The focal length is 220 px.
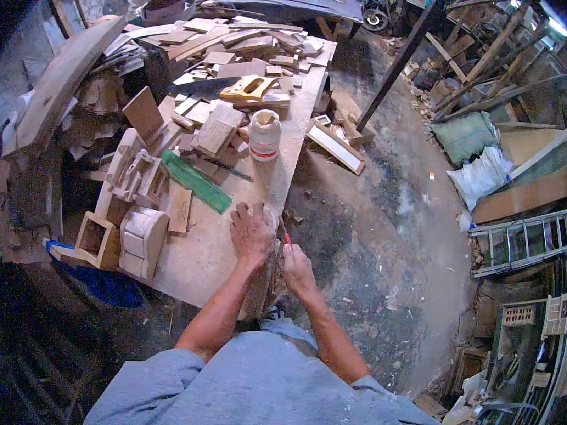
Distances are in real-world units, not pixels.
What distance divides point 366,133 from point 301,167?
2.210 feet

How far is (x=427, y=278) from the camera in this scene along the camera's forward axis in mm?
1386

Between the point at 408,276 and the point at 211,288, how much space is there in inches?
58.21

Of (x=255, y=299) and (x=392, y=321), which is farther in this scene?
(x=392, y=321)

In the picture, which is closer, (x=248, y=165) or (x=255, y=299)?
(x=255, y=299)

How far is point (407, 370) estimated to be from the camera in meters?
1.155

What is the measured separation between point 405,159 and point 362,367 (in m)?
1.905

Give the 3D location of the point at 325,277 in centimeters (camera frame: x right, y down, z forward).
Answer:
(27.4, 42.7, 137.4)

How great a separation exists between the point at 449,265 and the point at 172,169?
2.004m

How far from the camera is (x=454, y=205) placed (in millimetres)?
1614

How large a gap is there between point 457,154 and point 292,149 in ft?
6.480

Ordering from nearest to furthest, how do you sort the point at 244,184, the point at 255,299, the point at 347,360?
the point at 347,360, the point at 255,299, the point at 244,184

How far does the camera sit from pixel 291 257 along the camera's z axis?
1.475ft

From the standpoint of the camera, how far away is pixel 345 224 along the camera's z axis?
1508 millimetres

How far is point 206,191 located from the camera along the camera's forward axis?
520 mm

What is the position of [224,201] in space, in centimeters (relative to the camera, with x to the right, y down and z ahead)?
(-14.4, -2.7, 52.2)

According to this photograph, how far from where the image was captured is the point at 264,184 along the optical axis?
54.8cm

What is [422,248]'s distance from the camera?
1480 mm

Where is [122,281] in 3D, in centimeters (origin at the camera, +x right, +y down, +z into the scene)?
(-39.4, 16.4, 40.4)

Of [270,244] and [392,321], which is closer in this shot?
[270,244]

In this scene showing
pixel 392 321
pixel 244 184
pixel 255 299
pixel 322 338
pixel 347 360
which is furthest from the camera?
pixel 392 321

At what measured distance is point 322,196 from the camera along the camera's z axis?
155.5 cm

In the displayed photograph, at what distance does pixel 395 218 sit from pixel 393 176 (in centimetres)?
37.2
